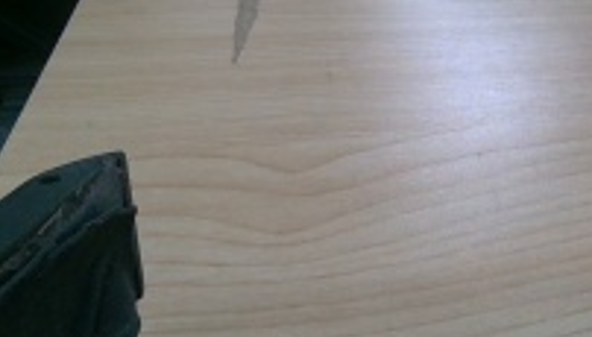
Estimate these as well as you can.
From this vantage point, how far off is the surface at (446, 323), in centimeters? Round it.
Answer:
16
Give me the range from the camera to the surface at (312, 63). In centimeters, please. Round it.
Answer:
26
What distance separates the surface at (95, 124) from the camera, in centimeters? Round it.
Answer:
24
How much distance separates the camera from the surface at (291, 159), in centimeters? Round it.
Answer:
22
